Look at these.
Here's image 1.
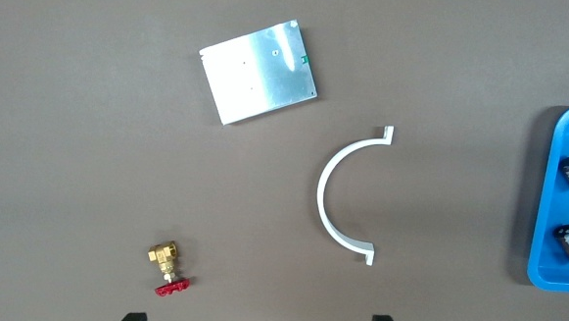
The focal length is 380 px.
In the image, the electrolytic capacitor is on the right.
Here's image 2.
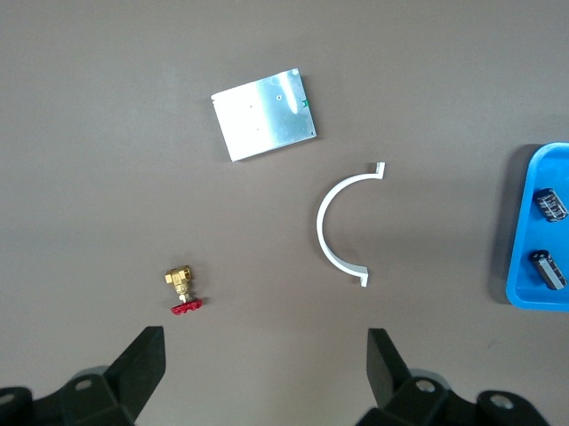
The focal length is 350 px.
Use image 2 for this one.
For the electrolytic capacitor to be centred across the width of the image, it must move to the left.
